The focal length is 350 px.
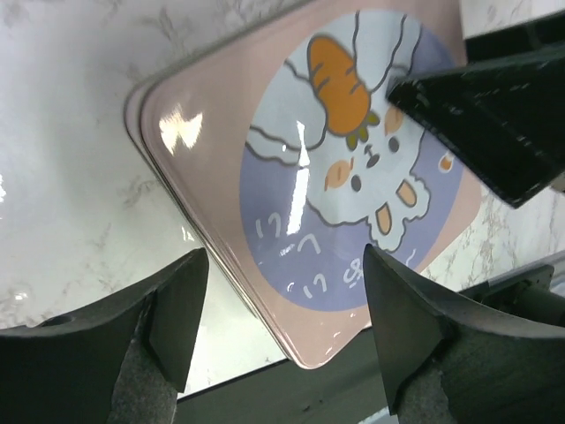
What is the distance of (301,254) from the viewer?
17.7cm

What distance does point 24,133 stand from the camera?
0.15 metres

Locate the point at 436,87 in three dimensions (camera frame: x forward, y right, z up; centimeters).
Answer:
(15.8, 6.9, 5.8)

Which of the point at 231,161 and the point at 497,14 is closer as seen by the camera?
the point at 231,161

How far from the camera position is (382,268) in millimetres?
123

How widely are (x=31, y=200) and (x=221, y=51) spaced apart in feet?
0.37

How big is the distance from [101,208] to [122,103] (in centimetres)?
5.3

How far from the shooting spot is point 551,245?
512mm

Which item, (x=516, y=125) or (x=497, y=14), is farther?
(x=497, y=14)

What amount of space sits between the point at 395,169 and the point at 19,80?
0.18m

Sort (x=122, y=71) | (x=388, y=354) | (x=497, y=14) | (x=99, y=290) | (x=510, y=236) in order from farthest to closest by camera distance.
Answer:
(x=510, y=236) > (x=497, y=14) > (x=99, y=290) > (x=122, y=71) > (x=388, y=354)

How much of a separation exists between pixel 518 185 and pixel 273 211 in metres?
0.11

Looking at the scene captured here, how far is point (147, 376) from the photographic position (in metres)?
0.09

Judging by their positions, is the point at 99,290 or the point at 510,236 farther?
the point at 510,236

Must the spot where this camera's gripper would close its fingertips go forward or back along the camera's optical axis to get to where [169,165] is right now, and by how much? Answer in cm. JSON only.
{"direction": "back", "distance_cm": 1.8}

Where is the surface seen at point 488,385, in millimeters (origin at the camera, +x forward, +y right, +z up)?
(59, 35, -30)

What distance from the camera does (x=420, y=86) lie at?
6.37 inches

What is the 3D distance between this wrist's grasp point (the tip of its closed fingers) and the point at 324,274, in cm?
4.7

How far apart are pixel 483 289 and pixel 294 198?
374mm

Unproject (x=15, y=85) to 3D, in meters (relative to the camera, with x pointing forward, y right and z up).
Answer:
(0.145, -0.115, 0.054)

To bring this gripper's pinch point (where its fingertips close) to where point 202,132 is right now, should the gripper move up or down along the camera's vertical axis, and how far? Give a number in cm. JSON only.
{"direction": "up", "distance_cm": 5.0}

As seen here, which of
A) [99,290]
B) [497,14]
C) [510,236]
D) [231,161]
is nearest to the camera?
[231,161]

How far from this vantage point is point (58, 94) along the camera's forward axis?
0.15 meters

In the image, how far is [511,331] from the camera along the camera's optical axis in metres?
0.06

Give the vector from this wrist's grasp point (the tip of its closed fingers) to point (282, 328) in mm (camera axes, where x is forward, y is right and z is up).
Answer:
(35, -1, -43)

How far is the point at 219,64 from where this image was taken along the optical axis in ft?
0.42

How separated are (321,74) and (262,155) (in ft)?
0.15
